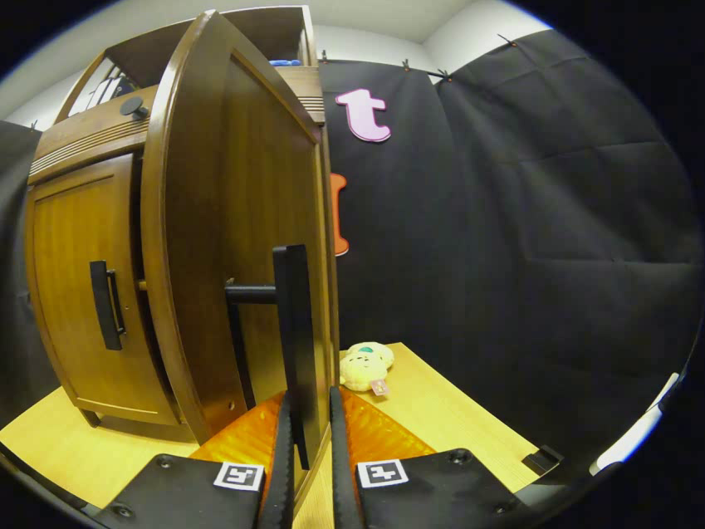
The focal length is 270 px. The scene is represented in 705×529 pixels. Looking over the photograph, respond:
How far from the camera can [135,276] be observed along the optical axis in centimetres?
29.1

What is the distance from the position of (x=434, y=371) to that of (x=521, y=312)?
0.419 meters

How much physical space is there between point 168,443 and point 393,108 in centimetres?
141.0

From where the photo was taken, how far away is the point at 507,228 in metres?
0.863

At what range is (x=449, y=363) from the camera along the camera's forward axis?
103.8cm

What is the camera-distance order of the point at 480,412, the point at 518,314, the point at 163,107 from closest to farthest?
the point at 163,107
the point at 480,412
the point at 518,314

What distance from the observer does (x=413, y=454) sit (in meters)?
0.066

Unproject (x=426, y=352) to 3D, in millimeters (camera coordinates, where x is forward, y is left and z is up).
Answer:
(1000, -315, -398)

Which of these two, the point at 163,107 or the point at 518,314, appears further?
the point at 518,314

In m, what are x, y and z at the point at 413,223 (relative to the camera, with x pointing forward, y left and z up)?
(0.942, -0.225, 0.168)

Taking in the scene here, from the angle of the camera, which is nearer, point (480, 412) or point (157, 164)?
point (157, 164)

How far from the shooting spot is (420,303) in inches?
38.19

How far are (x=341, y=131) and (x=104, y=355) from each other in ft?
3.304

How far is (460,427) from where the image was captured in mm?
436

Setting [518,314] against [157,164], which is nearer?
[157,164]

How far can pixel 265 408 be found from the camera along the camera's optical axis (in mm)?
98

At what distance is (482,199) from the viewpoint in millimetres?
946

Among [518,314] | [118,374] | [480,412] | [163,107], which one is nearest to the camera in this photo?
[163,107]

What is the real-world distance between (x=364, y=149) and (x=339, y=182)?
18.0cm

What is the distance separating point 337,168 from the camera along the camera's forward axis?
85.8 cm

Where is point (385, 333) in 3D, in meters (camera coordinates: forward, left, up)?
(0.950, -0.130, -0.287)

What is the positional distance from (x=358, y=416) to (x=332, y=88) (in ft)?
3.770

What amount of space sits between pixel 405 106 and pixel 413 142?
20.9cm
